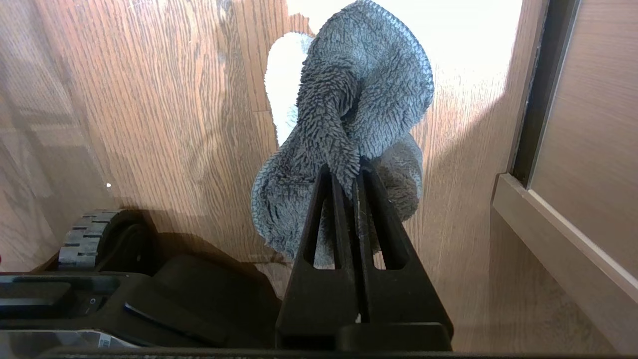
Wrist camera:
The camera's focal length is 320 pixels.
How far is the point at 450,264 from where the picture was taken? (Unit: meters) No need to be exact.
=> 0.55 m
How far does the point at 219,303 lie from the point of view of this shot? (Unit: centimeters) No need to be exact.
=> 47 cm
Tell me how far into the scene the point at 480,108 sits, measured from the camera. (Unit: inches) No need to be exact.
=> 17 in
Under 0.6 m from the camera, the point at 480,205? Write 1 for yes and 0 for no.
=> 1
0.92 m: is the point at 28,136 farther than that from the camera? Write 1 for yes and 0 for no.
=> 0
